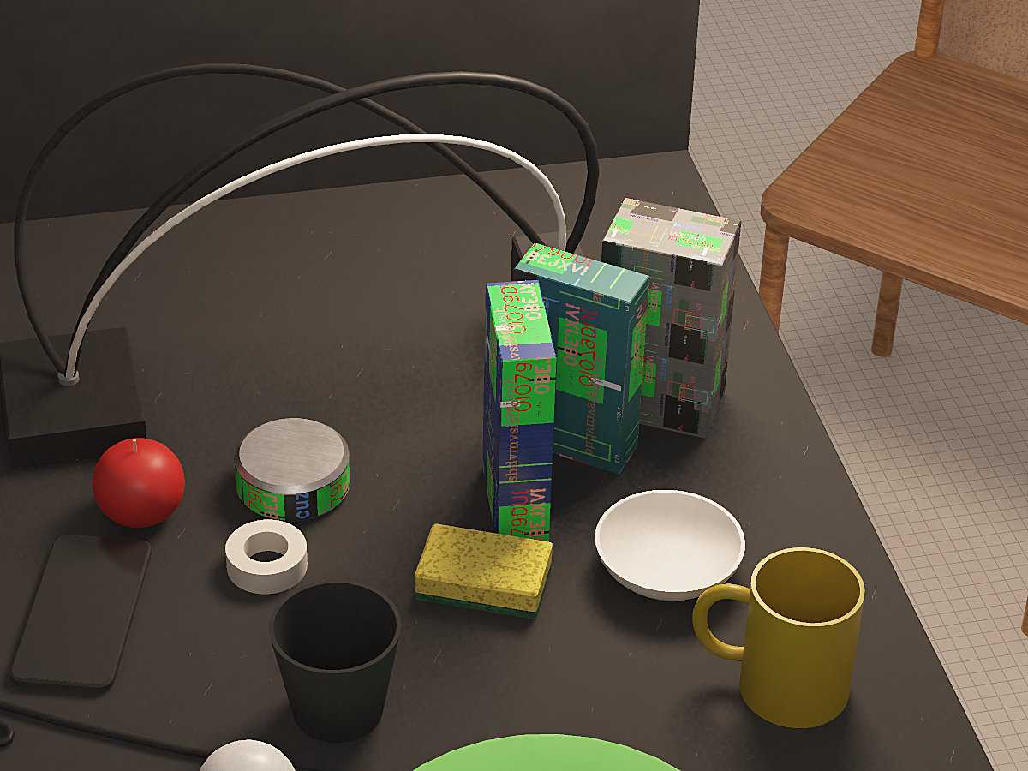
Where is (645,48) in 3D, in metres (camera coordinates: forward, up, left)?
(2.152, 0.296, -0.116)

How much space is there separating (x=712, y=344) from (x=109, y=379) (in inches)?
18.14

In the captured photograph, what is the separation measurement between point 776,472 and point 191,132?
0.608 metres

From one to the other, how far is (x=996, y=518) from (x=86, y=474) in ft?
4.922

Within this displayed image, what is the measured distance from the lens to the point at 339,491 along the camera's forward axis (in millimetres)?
1802

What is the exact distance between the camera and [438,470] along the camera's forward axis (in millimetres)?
1847

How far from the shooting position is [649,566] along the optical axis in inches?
69.48

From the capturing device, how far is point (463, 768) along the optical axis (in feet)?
5.227

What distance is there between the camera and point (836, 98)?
3760 mm

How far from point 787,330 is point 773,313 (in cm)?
49.5

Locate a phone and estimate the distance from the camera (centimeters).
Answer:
(81, 613), 170.9 centimeters

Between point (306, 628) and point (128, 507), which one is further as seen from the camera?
point (128, 507)

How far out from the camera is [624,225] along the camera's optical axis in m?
1.813

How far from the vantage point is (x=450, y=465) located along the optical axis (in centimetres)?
185.2

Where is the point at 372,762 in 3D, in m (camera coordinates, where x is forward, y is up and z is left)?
(1.619, -0.250, 0.094)

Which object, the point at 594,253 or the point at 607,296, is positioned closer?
the point at 607,296

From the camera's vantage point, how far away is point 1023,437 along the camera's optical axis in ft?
10.308

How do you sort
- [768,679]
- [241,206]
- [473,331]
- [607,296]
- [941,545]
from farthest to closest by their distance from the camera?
[941,545]
[241,206]
[473,331]
[607,296]
[768,679]

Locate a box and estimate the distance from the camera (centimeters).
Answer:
(680, 307), 181.3 centimeters
